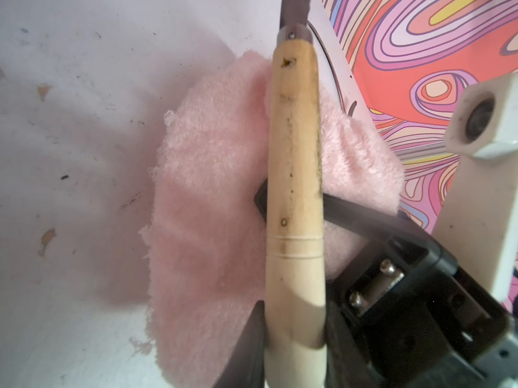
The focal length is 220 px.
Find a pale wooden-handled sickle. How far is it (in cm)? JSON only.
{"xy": [295, 352], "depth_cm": 6.9}
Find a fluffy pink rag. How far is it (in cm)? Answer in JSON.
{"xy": [226, 123], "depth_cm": 11.1}
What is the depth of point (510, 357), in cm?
6.8
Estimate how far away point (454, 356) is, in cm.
7.1
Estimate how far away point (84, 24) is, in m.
0.11
